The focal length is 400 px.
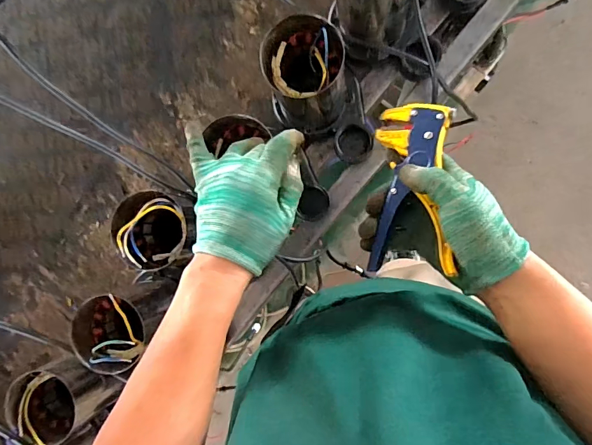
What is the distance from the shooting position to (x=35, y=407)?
1.618 ft

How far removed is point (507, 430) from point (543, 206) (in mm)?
1144

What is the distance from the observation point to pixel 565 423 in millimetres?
330

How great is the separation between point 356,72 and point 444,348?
0.400 metres

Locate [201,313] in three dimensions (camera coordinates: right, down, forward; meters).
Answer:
(-0.083, 0.080, 0.356)

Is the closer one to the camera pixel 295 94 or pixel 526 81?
pixel 295 94

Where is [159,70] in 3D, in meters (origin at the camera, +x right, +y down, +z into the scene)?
(-0.215, -0.239, 0.636)

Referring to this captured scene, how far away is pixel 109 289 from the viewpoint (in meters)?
0.654

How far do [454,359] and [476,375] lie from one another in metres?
0.030

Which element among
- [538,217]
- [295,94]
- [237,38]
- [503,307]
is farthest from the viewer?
[538,217]

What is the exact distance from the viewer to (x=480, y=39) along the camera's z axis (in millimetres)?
571

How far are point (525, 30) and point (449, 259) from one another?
1.202m

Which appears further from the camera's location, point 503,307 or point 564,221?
point 564,221

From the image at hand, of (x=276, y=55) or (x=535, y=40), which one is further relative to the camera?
(x=535, y=40)

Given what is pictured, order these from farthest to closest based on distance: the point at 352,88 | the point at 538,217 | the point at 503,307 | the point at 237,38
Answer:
1. the point at 538,217
2. the point at 237,38
3. the point at 352,88
4. the point at 503,307

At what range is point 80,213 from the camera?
65.2cm

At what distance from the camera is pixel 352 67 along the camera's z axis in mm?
571

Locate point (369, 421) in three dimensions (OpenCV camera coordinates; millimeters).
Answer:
(46, 125, 254)

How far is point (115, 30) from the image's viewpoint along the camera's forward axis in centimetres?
64.5

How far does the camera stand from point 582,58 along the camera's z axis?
1238 mm

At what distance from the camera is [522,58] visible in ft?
4.073

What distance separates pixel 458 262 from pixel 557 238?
105.4 centimetres

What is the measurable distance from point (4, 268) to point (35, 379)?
25.0 centimetres
